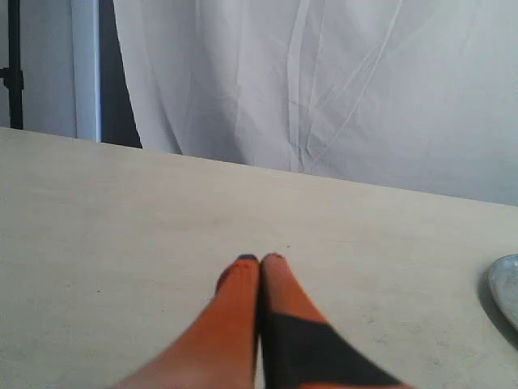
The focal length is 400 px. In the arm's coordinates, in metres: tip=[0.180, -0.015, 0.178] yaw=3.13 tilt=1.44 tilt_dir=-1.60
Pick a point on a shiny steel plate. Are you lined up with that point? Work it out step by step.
Shiny steel plate: pixel (506, 285)
Spot straight below the gripper: below the image
Gap right in the image ≈ 0.300 m
Gap up in the image ≈ 0.237 m
Image right, in the arm's axes = (cos(yaw), sin(yaw)) = (cos(3.13), sin(3.13)) = (-1.000, 0.012)
Image up, in the arm's axes = (-sin(yaw), cos(yaw)) = (-0.012, -1.000)
Move = gap right × image right + gap up × image up = 0.300 × (-1.000, 0.012) + 0.237 × (-0.012, -1.000) = (-0.303, -0.233) m
New position = tip + move = (0.180, -0.015) + (-0.303, -0.233) = (-0.123, -0.248) m
Length of the move = √((-0.303)² + (-0.233)²) = 0.382 m
Lined up (within 0.02 m)? 0.382 ≥ 0.02, so no
